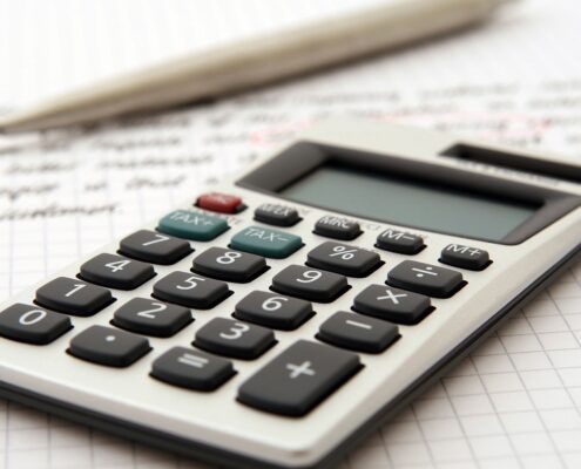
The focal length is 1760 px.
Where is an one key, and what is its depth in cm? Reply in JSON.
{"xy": [298, 379], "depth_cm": 24.5}
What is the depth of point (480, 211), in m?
0.301
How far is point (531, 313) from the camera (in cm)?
28.7
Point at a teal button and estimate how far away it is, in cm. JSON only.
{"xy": [265, 242], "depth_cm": 28.6}
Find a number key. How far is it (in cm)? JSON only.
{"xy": [234, 339], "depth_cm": 25.6}
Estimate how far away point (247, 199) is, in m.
0.305
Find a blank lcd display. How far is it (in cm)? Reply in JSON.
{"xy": [410, 203], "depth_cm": 30.6}
